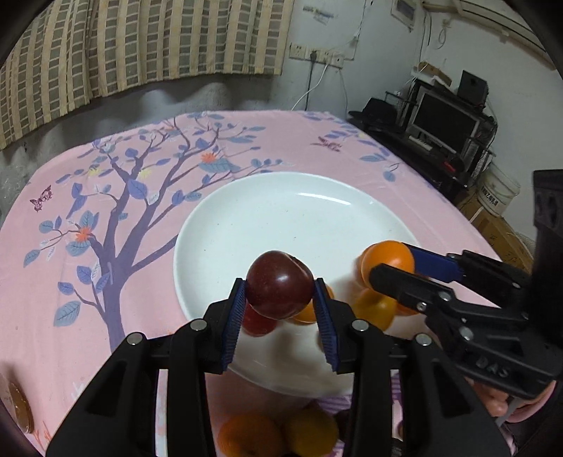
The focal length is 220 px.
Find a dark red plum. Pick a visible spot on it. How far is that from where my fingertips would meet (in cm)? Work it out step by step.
Where the fingertips would meet: pixel (277, 287), depth ≈ 13.1 cm
Dark red plum: pixel (280, 288), depth ≈ 10.5 cm
Forward = object depth − fingertip depth = 10.5 − 13.1 = -2.6 cm
Right of the fingertips ≈ 0.1 cm
Down from the fingertips ≈ -0.6 cm
Distance = √(forward² + right² + down²) = √((-2.6)² + 0.1² + (-0.6)²) = 2.7 cm
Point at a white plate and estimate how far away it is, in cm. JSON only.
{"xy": [282, 211], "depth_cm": 26.0}
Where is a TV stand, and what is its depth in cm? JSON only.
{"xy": [432, 153], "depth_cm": 82.8}
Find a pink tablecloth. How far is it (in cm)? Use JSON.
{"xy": [106, 211], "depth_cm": 22.4}
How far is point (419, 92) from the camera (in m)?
0.999
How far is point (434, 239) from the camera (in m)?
0.266
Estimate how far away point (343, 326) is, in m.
0.079
